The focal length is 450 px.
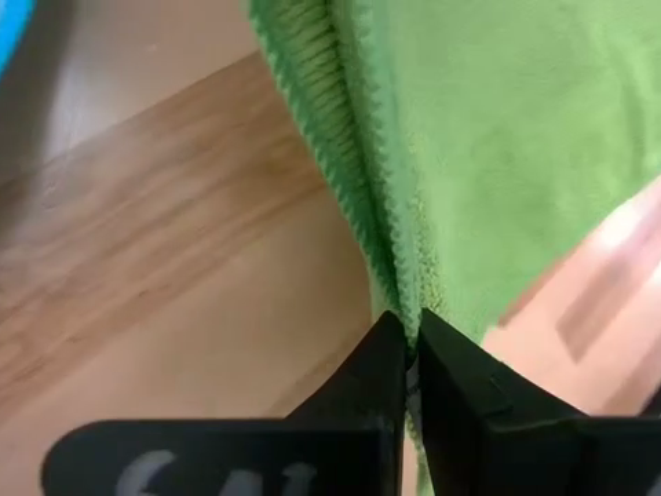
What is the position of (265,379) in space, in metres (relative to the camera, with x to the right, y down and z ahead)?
(-0.020, 0.040, 0.136)

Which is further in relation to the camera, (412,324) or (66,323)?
(66,323)

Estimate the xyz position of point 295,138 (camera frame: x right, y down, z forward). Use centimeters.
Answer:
(-1.0, -3.3, 13.8)

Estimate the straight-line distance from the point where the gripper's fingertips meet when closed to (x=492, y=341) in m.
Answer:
0.080

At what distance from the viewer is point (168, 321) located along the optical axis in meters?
0.125

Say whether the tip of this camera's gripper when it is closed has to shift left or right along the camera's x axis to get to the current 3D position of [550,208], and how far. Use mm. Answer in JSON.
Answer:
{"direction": "right", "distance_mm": 73}

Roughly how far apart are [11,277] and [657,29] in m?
0.269

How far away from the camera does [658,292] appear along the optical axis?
216 millimetres

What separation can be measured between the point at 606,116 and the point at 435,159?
0.096 meters

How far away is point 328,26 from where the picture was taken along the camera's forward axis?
0.102 m

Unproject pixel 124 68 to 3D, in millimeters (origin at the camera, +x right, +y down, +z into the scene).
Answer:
(-53, -47, 119)

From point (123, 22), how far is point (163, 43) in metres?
0.010

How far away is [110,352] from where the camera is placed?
0.120 metres

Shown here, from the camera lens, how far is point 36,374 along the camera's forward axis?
0.374 feet

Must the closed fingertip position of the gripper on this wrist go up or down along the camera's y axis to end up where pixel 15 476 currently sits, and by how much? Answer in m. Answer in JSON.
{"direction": "down", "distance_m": 0.035}

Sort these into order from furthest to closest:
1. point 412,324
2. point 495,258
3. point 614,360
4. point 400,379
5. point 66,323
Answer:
1. point 614,360
2. point 495,258
3. point 66,323
4. point 412,324
5. point 400,379

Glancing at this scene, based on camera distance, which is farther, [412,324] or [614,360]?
[614,360]

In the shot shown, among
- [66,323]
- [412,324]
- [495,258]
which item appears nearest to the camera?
[412,324]

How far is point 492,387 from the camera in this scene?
0.064 m

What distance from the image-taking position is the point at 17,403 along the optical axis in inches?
4.43

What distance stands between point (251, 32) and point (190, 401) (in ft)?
0.352

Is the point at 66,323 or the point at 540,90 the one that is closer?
the point at 66,323

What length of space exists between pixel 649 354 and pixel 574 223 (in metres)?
0.091

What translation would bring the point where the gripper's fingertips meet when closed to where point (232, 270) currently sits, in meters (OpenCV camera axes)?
(-0.047, -0.014, 0.023)

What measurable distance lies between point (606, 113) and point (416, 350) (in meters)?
0.167

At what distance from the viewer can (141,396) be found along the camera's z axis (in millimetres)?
123

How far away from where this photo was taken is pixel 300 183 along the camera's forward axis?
0.139 meters
